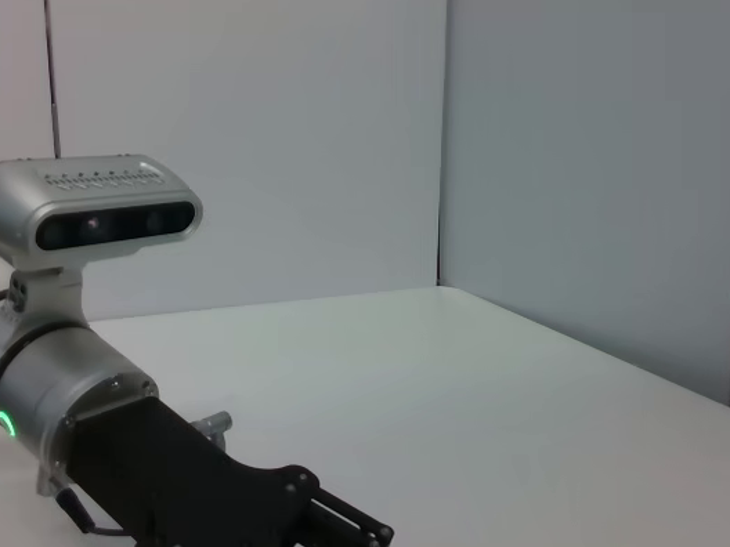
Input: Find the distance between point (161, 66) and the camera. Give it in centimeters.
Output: Approx. 79.6 centimeters
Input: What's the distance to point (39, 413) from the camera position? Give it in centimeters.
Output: Approx. 34.7 centimeters
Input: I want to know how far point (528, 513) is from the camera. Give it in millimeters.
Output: Approx. 477 millimeters
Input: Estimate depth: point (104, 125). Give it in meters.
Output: Approx. 0.786 meters
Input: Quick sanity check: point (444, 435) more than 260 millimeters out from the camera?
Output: Yes
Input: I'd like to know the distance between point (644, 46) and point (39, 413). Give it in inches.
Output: Approx. 21.9 inches
